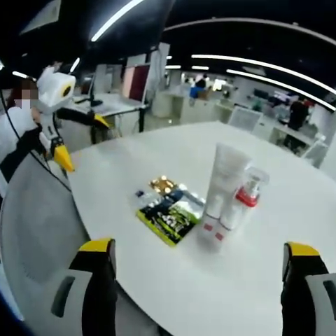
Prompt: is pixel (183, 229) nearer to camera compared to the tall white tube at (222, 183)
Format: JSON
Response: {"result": false}

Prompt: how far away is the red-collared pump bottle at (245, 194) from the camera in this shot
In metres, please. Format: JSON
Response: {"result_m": 0.207}

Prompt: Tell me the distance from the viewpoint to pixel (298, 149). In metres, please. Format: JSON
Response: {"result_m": 2.306}

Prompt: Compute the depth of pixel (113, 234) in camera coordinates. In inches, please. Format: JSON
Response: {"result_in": 10.9}

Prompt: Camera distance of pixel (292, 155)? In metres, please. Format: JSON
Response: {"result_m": 0.759}

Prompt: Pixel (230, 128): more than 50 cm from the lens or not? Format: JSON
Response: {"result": true}

